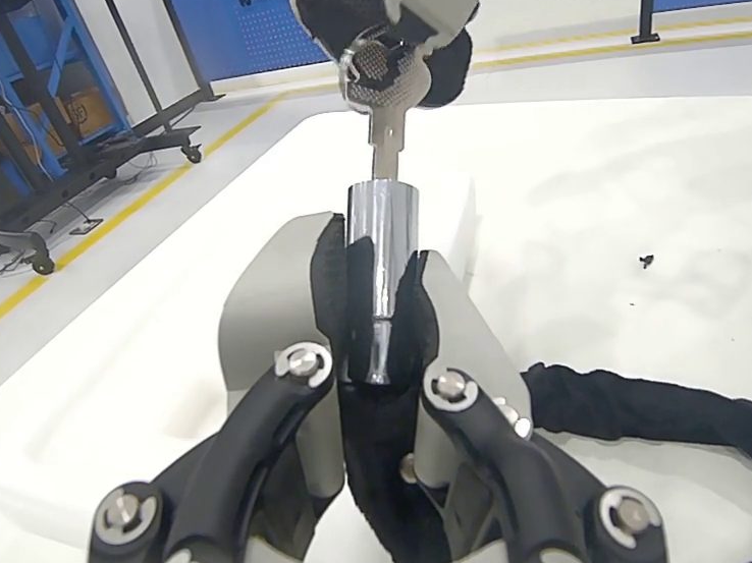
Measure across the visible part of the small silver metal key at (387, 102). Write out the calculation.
Real span ≈ 2.0 cm
Endpoints: (361, 112), (429, 87)
Span in pixels = √((429 - 361)² + (112 - 87)²) = 72 px
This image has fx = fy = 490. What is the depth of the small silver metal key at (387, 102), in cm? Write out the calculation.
Depth = focal length · real span / span in pixels = 490 · 2.0 / 72 = 13.6 cm
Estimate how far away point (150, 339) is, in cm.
30.0
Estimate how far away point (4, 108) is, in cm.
209.5
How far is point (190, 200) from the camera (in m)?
2.124
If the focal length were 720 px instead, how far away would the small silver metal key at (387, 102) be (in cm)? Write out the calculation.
Depth = focal length · real span / span in pixels = 720 · 2.0 / 72 = 20.0 cm
